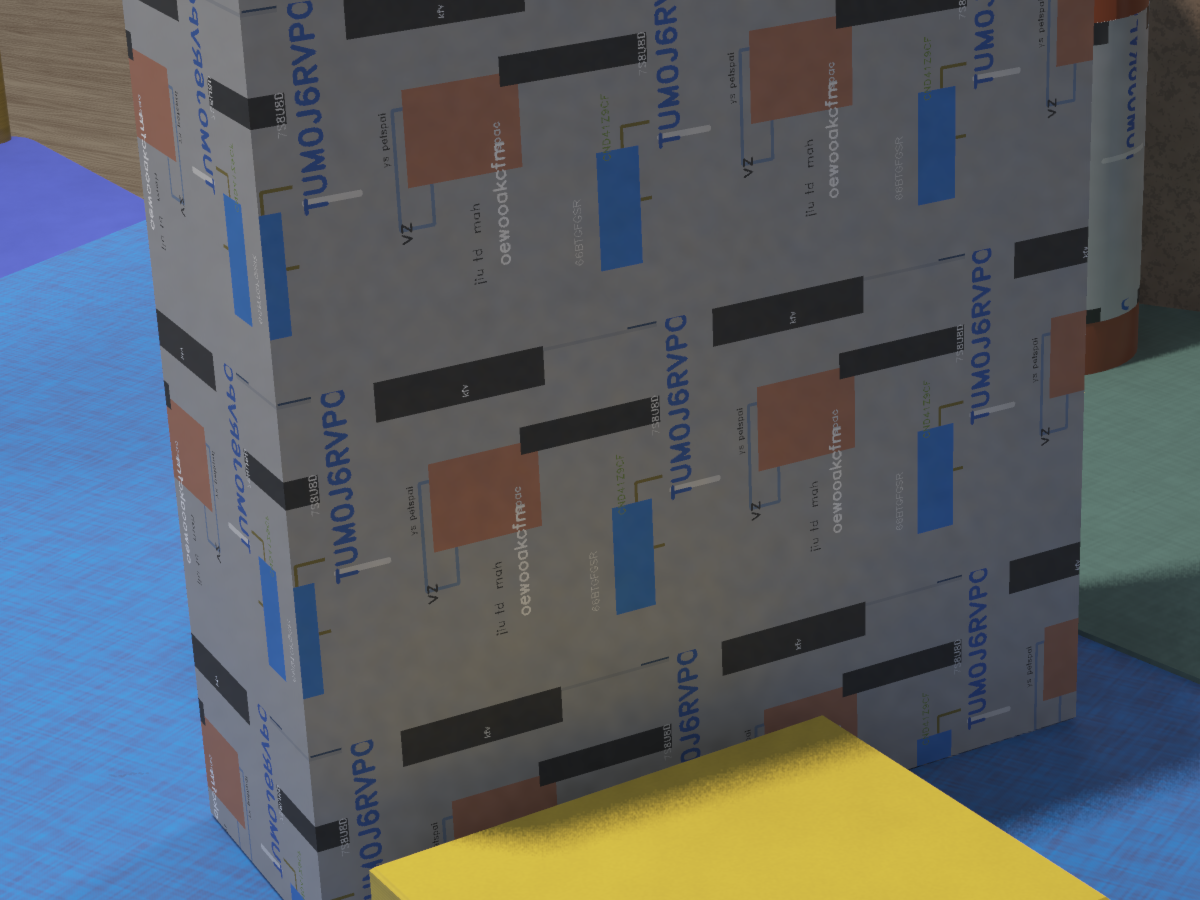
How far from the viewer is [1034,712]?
1.863 ft

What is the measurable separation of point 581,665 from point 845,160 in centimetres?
10.5

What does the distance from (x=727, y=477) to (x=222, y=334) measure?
9.9cm

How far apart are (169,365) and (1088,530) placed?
0.251 metres

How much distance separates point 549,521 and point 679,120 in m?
0.076

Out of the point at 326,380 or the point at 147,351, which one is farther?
the point at 147,351

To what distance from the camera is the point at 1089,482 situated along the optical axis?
688 mm

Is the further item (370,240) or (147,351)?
(147,351)

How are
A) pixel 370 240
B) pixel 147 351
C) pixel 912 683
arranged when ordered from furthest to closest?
pixel 147 351
pixel 912 683
pixel 370 240

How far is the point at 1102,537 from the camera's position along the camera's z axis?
657 millimetres

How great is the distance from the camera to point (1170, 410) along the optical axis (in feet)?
2.398

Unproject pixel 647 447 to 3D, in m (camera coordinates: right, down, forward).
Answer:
(0.009, 0.000, 0.501)

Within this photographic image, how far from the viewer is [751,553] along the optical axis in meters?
0.520

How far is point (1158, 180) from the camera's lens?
795 mm

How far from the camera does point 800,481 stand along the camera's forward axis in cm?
52.0

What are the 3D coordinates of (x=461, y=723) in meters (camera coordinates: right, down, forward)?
(-0.025, 0.050, 0.500)

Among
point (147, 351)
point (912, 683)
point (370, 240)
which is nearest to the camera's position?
point (370, 240)

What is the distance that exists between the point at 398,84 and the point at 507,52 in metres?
0.020

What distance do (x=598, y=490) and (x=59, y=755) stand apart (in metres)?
0.151

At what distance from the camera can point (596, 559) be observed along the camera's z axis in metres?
0.503

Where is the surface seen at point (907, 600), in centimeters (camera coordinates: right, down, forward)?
(6.1, 3.0, 54.2)

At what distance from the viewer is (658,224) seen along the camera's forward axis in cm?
48.7

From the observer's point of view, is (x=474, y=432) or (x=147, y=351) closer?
(x=474, y=432)
